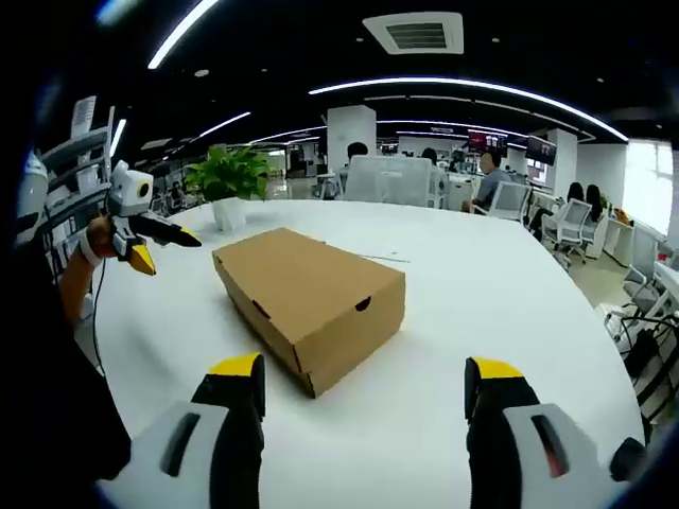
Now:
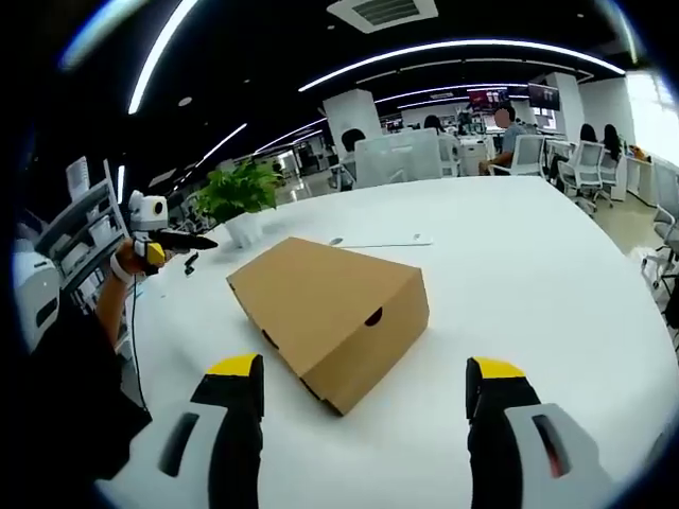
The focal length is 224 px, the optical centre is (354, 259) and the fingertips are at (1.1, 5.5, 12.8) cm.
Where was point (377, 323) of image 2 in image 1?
[364, 310]
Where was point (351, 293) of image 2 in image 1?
[343, 282]
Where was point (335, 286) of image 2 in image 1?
[328, 275]
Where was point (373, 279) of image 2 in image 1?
[362, 275]
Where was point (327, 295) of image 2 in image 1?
[320, 280]
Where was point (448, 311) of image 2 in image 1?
[419, 319]
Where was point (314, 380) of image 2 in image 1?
[302, 351]
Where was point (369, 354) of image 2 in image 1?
[351, 339]
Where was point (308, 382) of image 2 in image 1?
[297, 351]
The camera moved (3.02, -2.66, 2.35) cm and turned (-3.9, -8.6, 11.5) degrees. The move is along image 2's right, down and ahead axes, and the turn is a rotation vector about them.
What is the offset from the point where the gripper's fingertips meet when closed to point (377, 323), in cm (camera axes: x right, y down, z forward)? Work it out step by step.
Same point in image 1: (364, 310)
Lens distortion: small
Without the rotation = (364, 310) rotated by (3.9, 8.6, -11.5) degrees = (406, 289)
Shift in y = 289 − 323 = -34 px
Pixels from centre = 289 − 259 = 30 px
Depth = (focal length × move down − pixels from centre × move ahead) ÷ shift = (224 × (-2.66) − 30 × 2.35) ÷ (-34) = (-595.84 − 70.5) ÷ (-34) = -666.34 ÷ (-34) = 19.6 cm
Right of the camera ≈ 2.1 cm
Down from the camera ≈ 5.8 cm
From the fingertips = (right, down, depth) − fingertips = (2.1, 5.8, 19.6) − (1.1, 5.5, 12.8) = (1.0, 0.3, 6.8) cm
Would closing now pinch that exact spot? no
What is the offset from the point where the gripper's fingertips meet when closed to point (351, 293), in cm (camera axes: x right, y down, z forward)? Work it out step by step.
Same point in image 1: (343, 282)
Lens distortion: small
Without the rotation = (343, 282) rotated by (3.9, 8.6, -11.5) degrees = (380, 265)
Shift in x = 380 − 351 = 29 px
Pixels from centre = 380 − 354 = 26 px
Depth = (focal length × move right − pixels from centre × move ahead) ÷ shift = (224 × 3.02 − 26 × 2.35) ÷ 29 = (676.48 − 61.1) ÷ 29 = 615.38 ÷ 29 = 21.2 cm
Right of the camera = (x − centre x) × depth ÷ focal length = (351 − 354) × 21.2 ÷ 224 = -0.3 cm
Down from the camera = (y − centre y) × depth ÷ focal length = (293 − 259) × 21.2 ÷ 224 = 3.2 cm
From the fingertips = (right, down, depth) − fingertips = (-0.3, 3.2, 21.2) − (1.1, 5.5, 12.8) = (-1.4, -2.3, 8.4) cm
Would closing now pinch that exact spot? no
